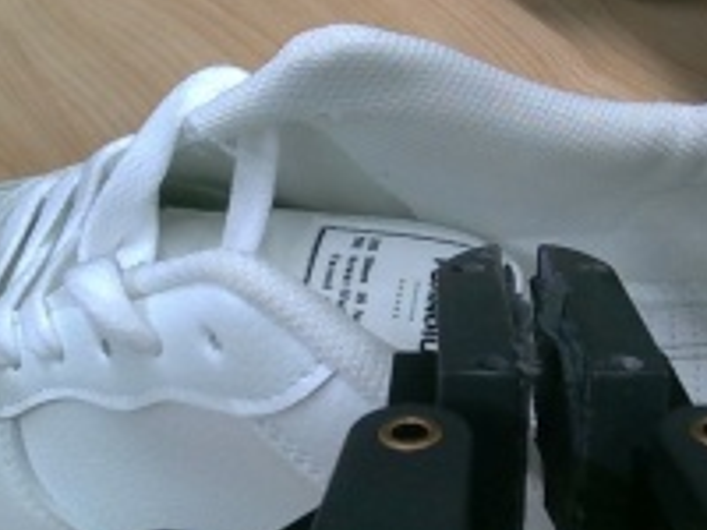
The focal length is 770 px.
Q: how far between the spot at 662,8 and the spot at 8,429
Measure in cm. Roughly is fine.
A: 23
Q: For this image, determine the depth of the spot at 302,114. Measure in cm. Roughly is fine.
A: 13
Q: the camera and the spot at 662,8 more than 20 cm apart? Return a boolean.
A: true
Q: Estimate the true distance between the spot at 627,157 and the spot at 5,517. Measure in cm. Roughly is fine.
A: 15
